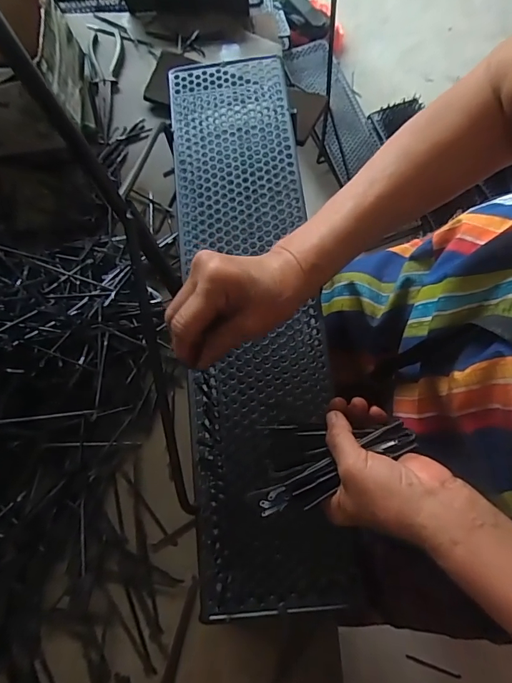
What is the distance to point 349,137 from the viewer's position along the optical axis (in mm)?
1093

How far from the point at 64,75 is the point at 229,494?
0.564 metres

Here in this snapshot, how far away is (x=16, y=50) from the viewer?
18.5 cm

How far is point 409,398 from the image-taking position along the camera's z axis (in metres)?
0.444

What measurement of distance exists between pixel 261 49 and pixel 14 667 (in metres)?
0.846

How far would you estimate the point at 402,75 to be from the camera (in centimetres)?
123.4

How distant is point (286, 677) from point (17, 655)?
0.917 ft

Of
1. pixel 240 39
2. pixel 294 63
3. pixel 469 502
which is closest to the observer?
pixel 469 502

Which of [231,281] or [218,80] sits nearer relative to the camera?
[231,281]

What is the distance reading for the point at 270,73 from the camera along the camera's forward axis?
51.8cm

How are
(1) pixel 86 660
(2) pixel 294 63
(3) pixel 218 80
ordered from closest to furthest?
(1) pixel 86 660 → (3) pixel 218 80 → (2) pixel 294 63

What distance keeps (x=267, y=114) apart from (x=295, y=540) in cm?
46.3

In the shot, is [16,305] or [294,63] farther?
[294,63]

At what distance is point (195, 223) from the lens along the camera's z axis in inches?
18.37

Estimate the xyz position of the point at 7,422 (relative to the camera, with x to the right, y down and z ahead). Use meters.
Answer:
(-0.269, 0.088, 0.454)

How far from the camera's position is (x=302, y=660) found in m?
0.417

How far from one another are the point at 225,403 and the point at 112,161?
39.9cm

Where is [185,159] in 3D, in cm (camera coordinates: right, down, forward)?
(-8.3, -21.4, 49.1)

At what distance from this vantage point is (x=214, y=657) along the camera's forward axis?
1.379 ft

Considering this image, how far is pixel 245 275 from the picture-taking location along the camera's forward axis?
298mm

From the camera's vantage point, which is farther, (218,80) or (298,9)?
(298,9)

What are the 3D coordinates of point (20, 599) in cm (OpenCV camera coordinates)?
(-25.4, 27.9, 45.2)

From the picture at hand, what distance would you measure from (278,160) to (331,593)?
44.4 cm
